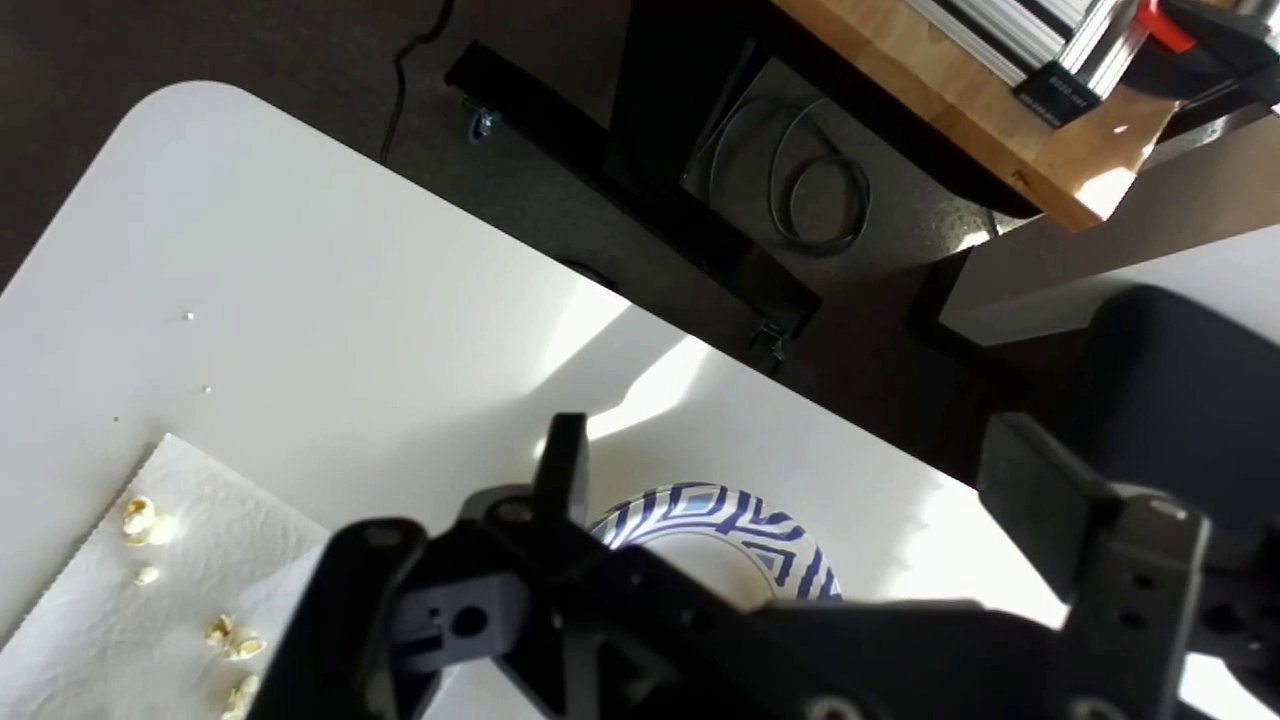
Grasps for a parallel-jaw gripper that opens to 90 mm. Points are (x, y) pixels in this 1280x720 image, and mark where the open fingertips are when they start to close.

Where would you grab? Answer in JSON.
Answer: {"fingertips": [[113, 543], [184, 495]]}

